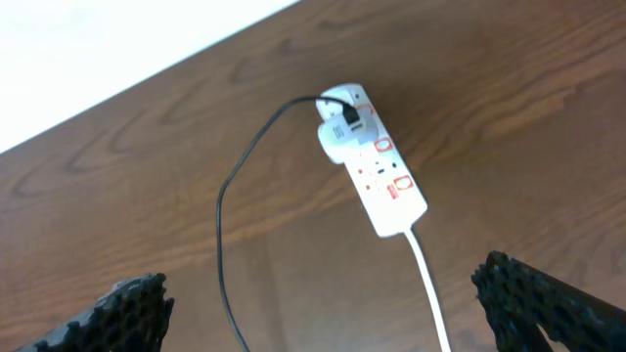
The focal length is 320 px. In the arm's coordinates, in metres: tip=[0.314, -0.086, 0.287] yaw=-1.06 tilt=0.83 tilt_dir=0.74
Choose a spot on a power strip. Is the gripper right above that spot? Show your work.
Power strip: pixel (392, 198)
Where the gripper would land: (372, 297)
Offset right in the image: about 0.031 m
Offset up in the image: about 0.107 m
Image right, in the arm's axes = (cos(yaw), sin(yaw)) = (cos(-1.06), sin(-1.06)) = (0.489, -0.872)
Image up, in the arm's axes = (-sin(yaw), cos(yaw)) = (0.872, 0.489)
Move = offset right * image right + offset up * image up = 0.031 * (0.489, -0.872) + 0.107 * (0.872, 0.489) = (0.108, 0.025) m
Target = tip + move = (0.314, -0.086) + (0.108, 0.025) = (0.422, -0.061) m
Length of the move = sqrt(0.108^2 + 0.025^2) = 0.111 m
Lined up (within 0.02 m)? 0.111 >= 0.02, so no
